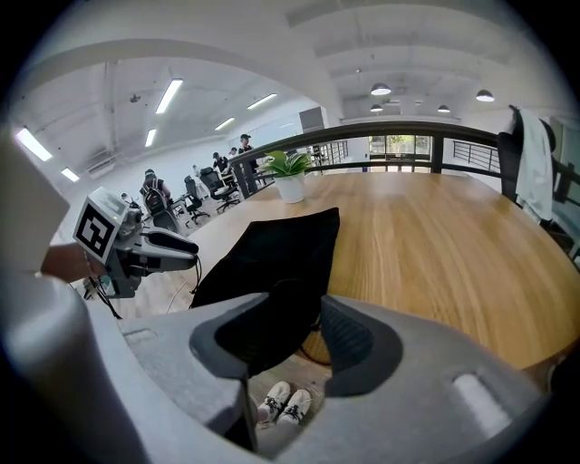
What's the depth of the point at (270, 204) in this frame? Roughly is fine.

52 cm

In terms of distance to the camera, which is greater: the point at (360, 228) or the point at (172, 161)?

The point at (172, 161)

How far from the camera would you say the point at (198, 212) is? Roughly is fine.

332 cm

